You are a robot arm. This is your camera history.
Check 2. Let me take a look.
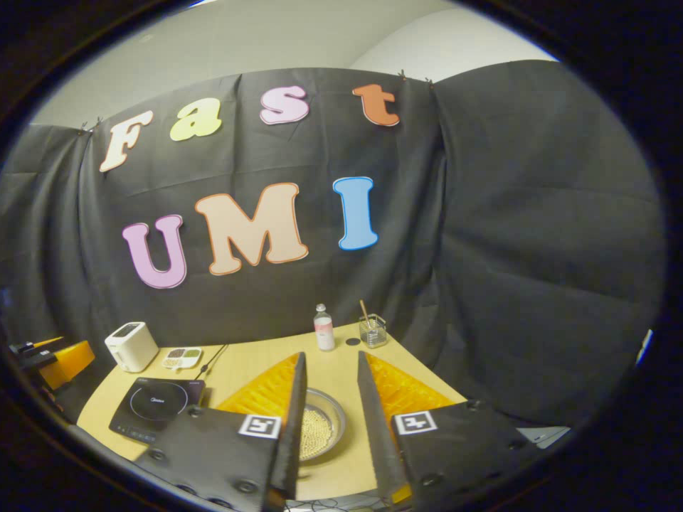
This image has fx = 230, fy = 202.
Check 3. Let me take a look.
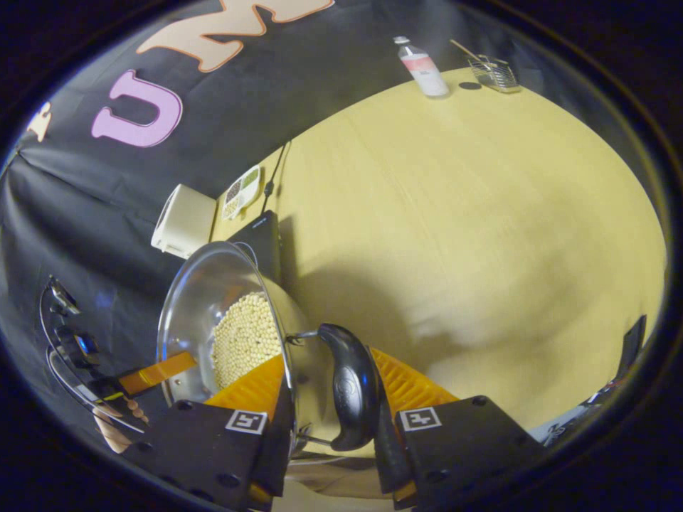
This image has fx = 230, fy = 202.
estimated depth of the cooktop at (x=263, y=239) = 38 cm.
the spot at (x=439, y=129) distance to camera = 32 cm.
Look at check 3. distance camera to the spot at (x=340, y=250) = 35 cm.
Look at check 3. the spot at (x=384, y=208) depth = 33 cm.
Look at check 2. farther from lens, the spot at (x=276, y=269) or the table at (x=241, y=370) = The spot at (x=276, y=269).
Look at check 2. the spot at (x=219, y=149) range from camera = 65 cm.
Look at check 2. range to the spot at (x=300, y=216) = 78 cm.
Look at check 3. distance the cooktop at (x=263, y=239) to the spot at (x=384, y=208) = 21 cm.
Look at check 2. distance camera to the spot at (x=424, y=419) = 6 cm.
